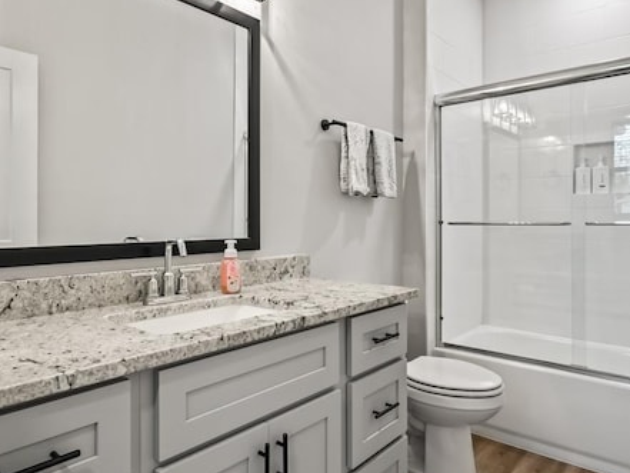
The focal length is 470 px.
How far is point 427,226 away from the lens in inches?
98.4

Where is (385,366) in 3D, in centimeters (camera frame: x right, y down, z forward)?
(23, 42, 154)

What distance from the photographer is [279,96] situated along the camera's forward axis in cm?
190

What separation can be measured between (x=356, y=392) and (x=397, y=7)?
2062 millimetres

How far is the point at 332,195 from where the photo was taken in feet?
7.03

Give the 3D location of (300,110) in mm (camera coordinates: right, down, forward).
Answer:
(-56, -531, 1985)

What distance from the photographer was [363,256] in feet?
7.59

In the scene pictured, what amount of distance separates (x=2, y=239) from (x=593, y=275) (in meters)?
2.72

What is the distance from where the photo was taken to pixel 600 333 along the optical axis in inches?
101

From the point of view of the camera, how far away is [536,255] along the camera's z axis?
8.99 feet

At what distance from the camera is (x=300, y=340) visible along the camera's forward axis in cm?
124

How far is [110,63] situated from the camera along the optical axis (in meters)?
1.46

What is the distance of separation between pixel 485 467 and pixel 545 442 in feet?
1.11

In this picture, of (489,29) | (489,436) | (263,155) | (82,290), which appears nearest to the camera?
(82,290)

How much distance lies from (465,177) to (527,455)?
4.93 feet

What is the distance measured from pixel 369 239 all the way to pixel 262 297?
3.01 ft

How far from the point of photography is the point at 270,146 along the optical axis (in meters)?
1.88

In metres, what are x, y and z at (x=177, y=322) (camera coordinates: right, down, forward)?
(-0.38, 0.24, 1.41)

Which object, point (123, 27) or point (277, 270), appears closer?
point (123, 27)

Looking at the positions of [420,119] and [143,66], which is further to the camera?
[420,119]

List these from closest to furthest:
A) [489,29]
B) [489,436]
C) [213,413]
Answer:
[213,413]
[489,436]
[489,29]

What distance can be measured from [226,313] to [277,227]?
50 cm

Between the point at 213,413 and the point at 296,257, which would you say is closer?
the point at 213,413
